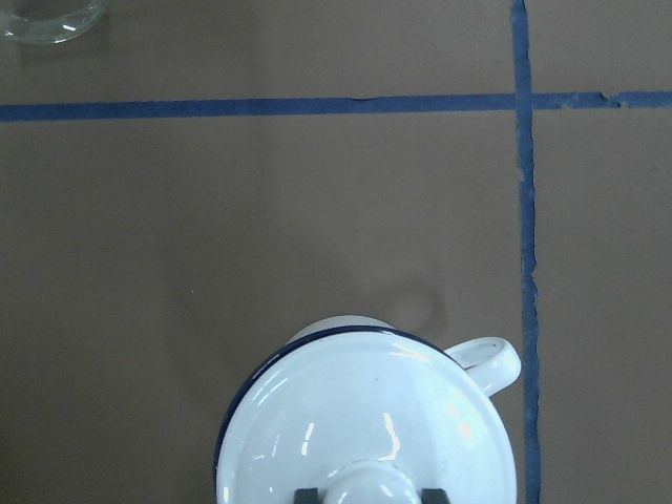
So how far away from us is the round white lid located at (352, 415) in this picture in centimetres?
15.9 centimeters
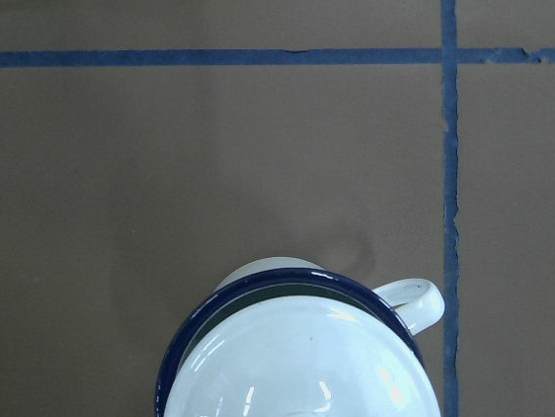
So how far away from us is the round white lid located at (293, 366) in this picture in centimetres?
15.5 centimeters
